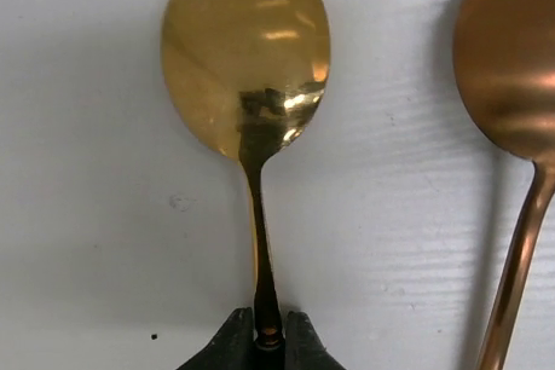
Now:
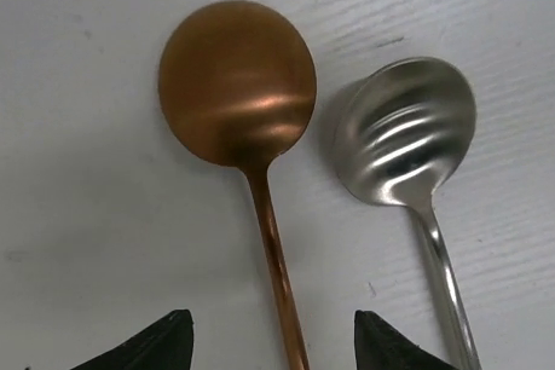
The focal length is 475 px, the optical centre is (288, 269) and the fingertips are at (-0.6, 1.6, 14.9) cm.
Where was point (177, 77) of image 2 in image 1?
[492, 15]
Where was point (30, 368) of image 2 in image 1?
[157, 335]
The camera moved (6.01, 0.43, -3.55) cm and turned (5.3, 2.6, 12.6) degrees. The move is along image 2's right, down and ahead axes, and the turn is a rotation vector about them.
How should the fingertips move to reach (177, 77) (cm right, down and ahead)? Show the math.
Same point in image 1: (492, 15)
Lens distortion: small
Without the rotation = (492, 15) rotated by (-5.3, -2.6, -12.6) degrees = (407, 39)
Disparity in x = 407 − 177 = 230 px
Pixels from centre = 407 − 288 = 119 px
Depth = (focal length × move right − pixels from centre × move ahead) ÷ disparity = (475 × 6.01 − 119 × (-3.55)) ÷ 230 = (2854.75 − (-422.45)) ÷ 230 = 3277.2 ÷ 230 = 14.2 cm
Right of the camera = (x − centre x) × depth ÷ focal length = (177 − 288) × 14.2 ÷ 475 = -3.3 cm
Down from the camera = (y − centre y) × depth ÷ focal length = (77 − 269) × 14.2 ÷ 475 = -5.7 cm
From the fingertips = (right, down, depth) − fingertips = (-3.3, -5.7, 14.2) − (-0.6, 1.6, 14.9) = (-2.7, -7.3, -0.7) cm
Between the fingers? no
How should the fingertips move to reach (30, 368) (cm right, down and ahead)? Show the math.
Same point in image 1: (157, 335)
Lens distortion: small
Without the rotation = (157, 335) rotated by (-5.3, -2.6, -12.6) degrees = (154, 412)
Disparity in x = 154 − 30 = 124 px
Pixels from centre = 154 − 288 = -134 px
Depth = (focal length × move right − pixels from centre × move ahead) ÷ disparity = (475 × 6.01 − (-134) × (-3.55)) ÷ 124 = (2854.75 − 475.7) ÷ 124 = 2379.05 ÷ 124 = 19.2 cm
Right of the camera = (x − centre x) × depth ÷ focal length = (30 − 288) × 19.2 ÷ 475 = -10.4 cm
Down from the camera = (y − centre y) × depth ÷ focal length = (368 − 269) × 19.2 ÷ 475 = 4.0 cm
From the fingertips = (right, down, depth) − fingertips = (-10.4, 4.0, 19.2) − (-0.6, 1.6, 14.9) = (-9.8, 2.4, 4.3) cm
Between the fingers? no
